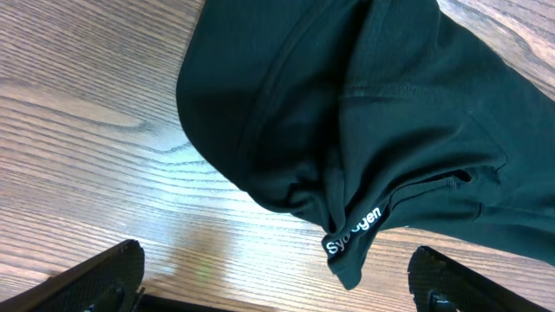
(1) Is the white hem logo left or right of the robot hand?
Solution: right
(2) Operator check: the black fabric at pixel (357,111) left or right of TCP?
Solution: right
(3) In image space from the wrist cam, does the gripper go up or down toward the black fabric at pixel (357,111)?
Solution: up
